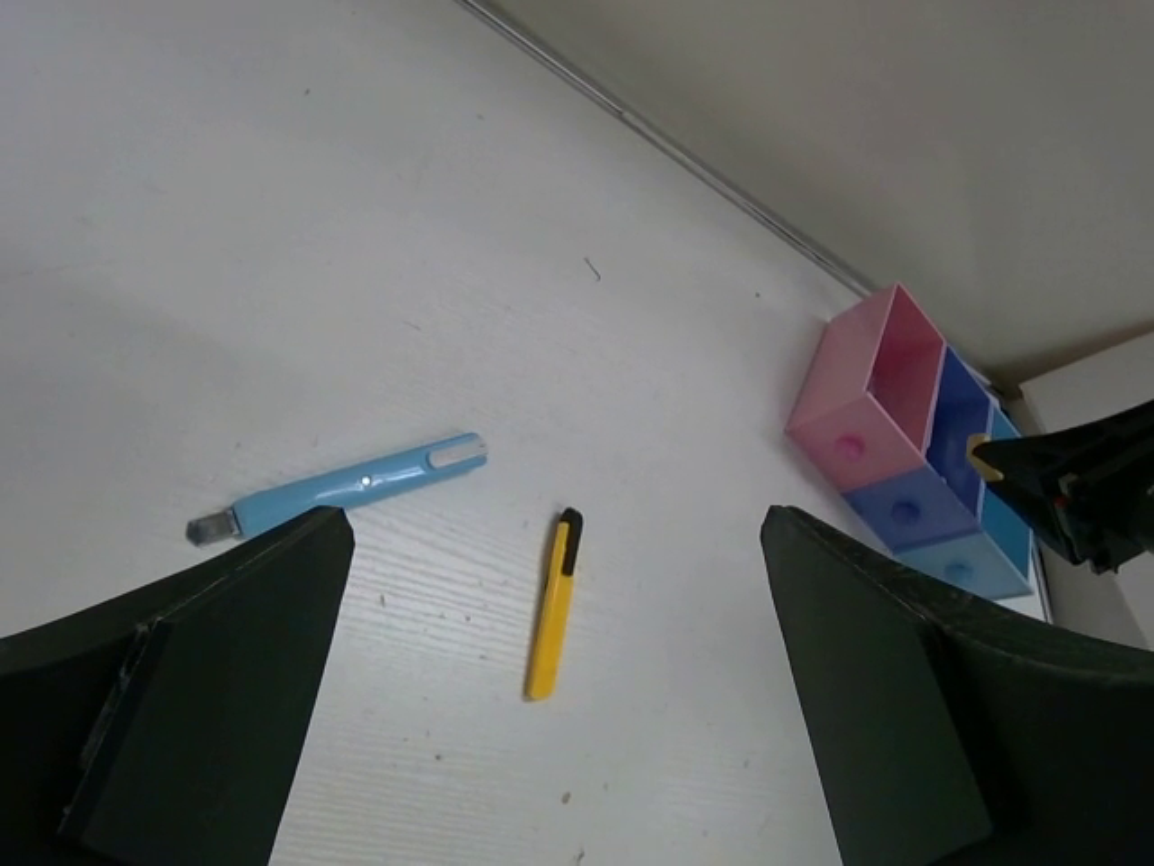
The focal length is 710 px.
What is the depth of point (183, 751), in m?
0.088
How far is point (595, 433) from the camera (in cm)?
43.2
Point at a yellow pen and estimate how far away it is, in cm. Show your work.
Pixel: (567, 536)
Endpoints: (538, 698), (574, 509)
Size in pixels = √((574 - 538)² + (698 - 509)²) = 192 px
Physical size ≈ 10.0 cm
Depth = focal length · physical size / size in pixels = 710 · 10.0 / 192 = 37.0 cm
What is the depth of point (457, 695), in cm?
32.4
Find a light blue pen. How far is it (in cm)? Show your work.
Pixel: (366, 482)
Endpoints: (185, 533), (486, 449)
Size in pixels = √((486 - 185)² + (533 - 449)²) = 313 px
Physical size ≈ 14.1 cm
Depth = focal length · physical size / size in pixels = 710 · 14.1 / 313 = 32.0 cm
